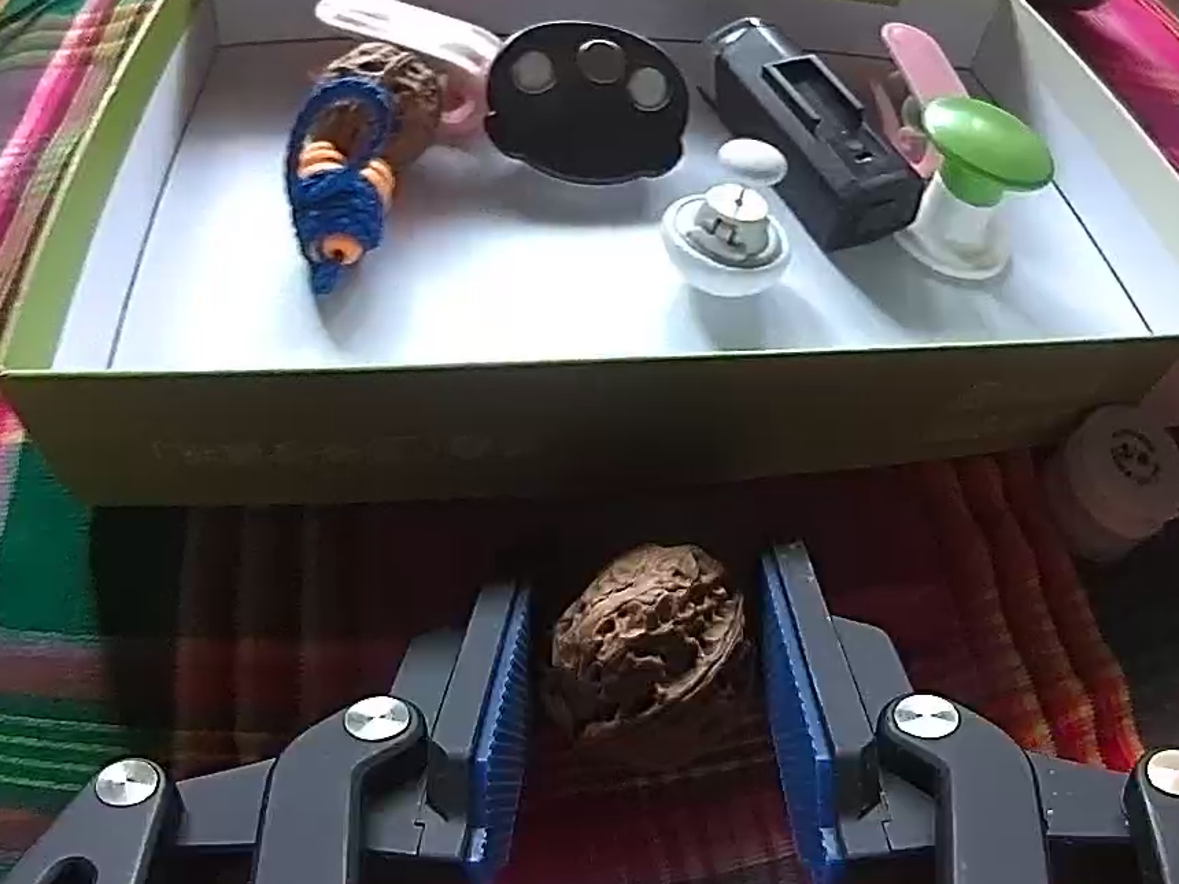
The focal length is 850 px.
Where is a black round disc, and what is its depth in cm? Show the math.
Pixel: (591, 102)
Opposite edges: (486, 100), (689, 106)
Size in the image = √((689 − 486)² + (106 − 100)²) = 203 px
Real size ≈ 4.6 cm
Distance from the camera = focal length × real size / size in the image = 850 × 4.6 / 203 = 19.3 cm
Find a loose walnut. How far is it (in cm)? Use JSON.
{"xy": [647, 657], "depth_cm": 9.7}
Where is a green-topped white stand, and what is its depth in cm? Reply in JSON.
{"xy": [978, 176], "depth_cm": 17.0}
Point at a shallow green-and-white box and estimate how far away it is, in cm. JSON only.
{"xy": [591, 429], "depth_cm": 12.1}
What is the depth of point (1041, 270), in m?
0.198
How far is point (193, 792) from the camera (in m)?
0.069
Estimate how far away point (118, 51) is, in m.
0.202
